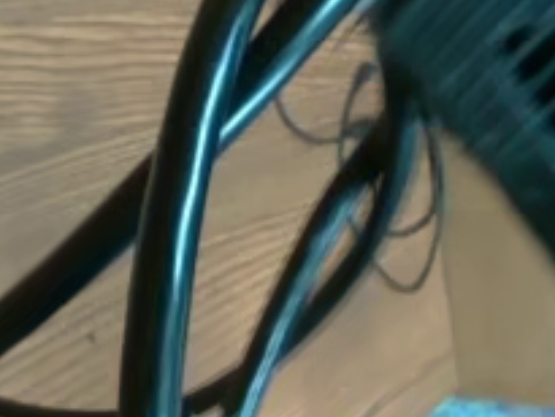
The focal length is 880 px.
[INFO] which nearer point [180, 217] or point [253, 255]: point [180, 217]
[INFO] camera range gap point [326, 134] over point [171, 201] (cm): 72
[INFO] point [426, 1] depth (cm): 10
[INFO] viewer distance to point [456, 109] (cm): 11
